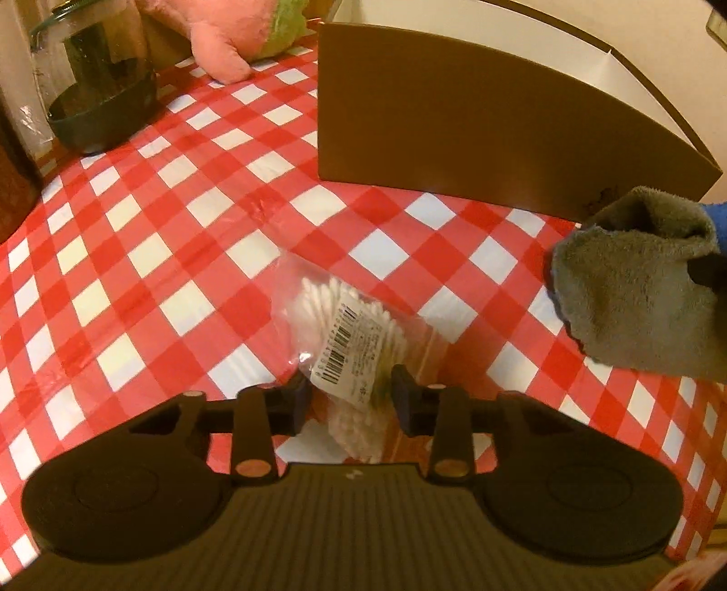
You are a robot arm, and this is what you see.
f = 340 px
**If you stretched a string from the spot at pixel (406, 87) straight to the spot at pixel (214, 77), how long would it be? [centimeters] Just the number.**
24.4

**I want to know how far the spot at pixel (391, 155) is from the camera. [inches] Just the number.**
8.1

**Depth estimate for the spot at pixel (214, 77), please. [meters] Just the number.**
0.285

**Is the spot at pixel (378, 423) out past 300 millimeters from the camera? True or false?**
False.

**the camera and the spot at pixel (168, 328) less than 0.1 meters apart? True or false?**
False.

